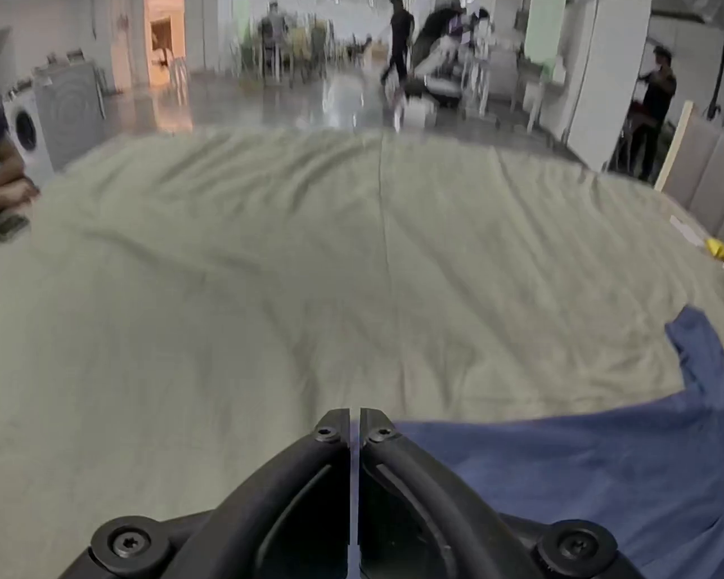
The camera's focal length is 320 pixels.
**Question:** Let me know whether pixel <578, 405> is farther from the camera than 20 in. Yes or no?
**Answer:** No

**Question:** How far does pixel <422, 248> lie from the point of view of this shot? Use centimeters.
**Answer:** Approx. 40.0 cm

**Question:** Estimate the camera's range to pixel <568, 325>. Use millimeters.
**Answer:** Approx. 319 mm

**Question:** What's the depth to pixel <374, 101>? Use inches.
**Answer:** Approx. 139.0 in

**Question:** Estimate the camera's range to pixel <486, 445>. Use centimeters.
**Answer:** Approx. 21.9 cm

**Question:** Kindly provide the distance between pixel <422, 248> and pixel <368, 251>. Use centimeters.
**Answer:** Approx. 7.0 cm

